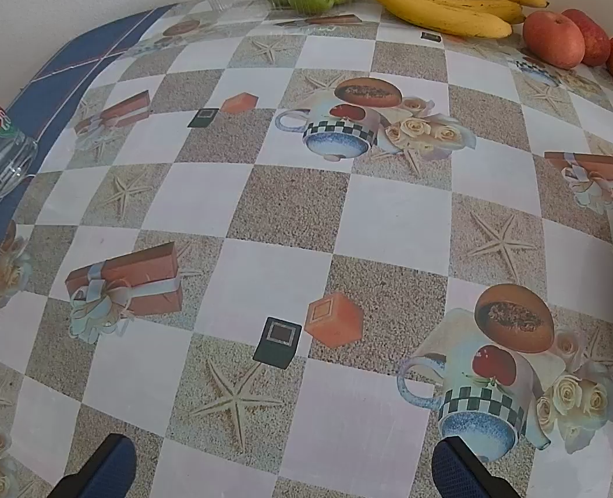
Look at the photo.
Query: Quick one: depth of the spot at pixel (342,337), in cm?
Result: That's 17.8cm.
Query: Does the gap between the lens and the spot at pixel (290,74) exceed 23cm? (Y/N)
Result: Y
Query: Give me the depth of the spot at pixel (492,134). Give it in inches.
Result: Roughly 9.5in from the viewpoint.
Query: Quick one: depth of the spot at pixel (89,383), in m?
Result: About 0.180m.
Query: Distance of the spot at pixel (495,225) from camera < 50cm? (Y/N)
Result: Y
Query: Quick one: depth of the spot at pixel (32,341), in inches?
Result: Close to 7.9in.
